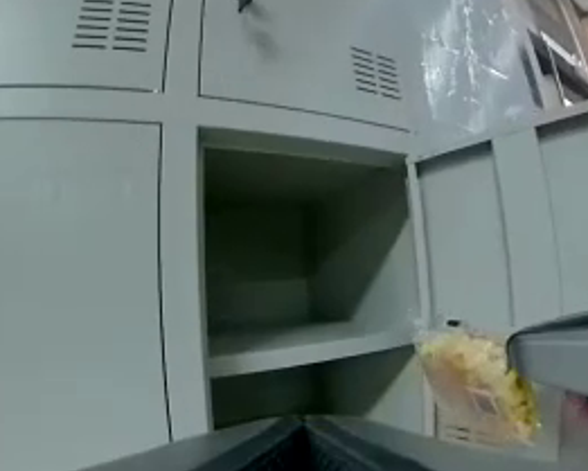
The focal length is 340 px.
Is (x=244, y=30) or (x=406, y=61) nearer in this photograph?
(x=244, y=30)

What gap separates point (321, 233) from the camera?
68.2cm

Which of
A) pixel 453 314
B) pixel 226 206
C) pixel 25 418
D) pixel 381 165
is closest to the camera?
pixel 25 418

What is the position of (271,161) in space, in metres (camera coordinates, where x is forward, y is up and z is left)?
(0.415, 0.092, 0.028)

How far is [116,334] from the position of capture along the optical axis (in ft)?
0.757

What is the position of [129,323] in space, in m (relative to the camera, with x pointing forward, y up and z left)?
(0.236, -0.065, 0.124)

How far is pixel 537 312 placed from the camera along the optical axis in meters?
0.264

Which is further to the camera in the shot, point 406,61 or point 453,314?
point 406,61

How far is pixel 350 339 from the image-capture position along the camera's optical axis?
0.369 m

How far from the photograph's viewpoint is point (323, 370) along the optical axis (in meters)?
0.671

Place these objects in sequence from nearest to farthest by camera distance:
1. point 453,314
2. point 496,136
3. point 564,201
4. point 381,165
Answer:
point 564,201, point 496,136, point 453,314, point 381,165

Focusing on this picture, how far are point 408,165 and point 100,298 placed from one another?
1.109 feet

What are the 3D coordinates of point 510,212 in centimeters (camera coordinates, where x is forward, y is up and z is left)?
(29.2, 2.3, -20.6)

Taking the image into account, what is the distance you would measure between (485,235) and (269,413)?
0.564 meters

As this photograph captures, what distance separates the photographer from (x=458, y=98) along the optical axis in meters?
0.523

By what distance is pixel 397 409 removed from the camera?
1.468 ft

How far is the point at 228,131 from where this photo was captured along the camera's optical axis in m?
0.294

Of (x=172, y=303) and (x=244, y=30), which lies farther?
(x=244, y=30)

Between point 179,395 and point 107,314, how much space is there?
0.274ft

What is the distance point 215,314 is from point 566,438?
22.54 inches

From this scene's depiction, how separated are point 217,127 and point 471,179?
260mm

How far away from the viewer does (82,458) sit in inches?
7.95

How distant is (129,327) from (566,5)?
20.476 ft
